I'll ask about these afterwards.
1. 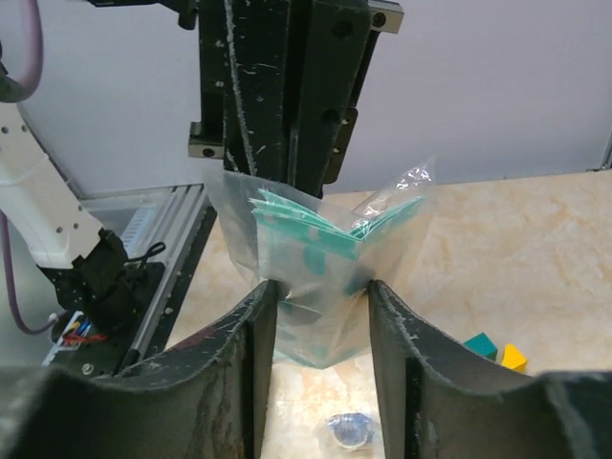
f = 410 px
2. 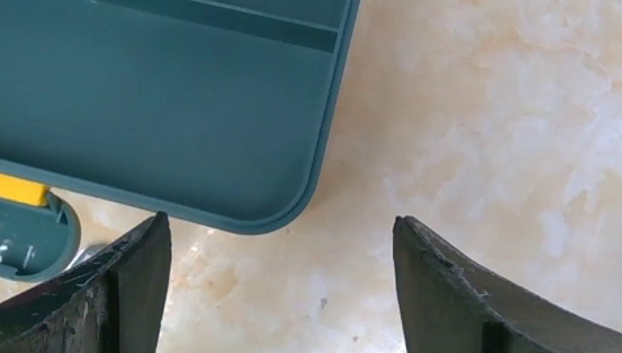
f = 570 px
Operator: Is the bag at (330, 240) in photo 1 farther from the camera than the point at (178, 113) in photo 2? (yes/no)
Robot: no
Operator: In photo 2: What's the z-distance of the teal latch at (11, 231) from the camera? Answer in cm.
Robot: 21.3 centimeters
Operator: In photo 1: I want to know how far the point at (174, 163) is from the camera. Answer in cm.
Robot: 79.6 centimeters
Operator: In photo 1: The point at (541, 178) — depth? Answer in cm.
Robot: 63.9 centimeters
